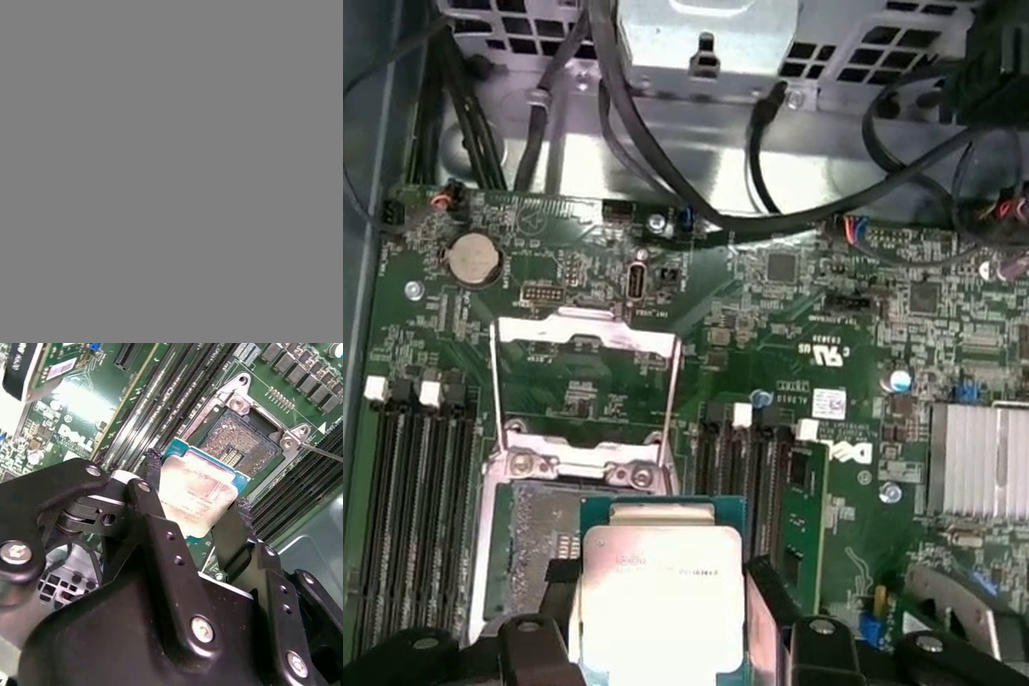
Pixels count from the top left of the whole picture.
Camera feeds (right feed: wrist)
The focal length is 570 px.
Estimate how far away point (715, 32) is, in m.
0.15
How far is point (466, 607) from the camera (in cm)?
21.6
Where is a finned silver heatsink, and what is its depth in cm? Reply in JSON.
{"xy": [993, 460], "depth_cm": 21.0}
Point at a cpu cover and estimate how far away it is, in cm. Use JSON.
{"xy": [589, 334], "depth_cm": 22.3}
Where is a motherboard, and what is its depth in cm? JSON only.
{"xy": [803, 306], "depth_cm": 22.7}
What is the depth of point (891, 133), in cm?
24.8
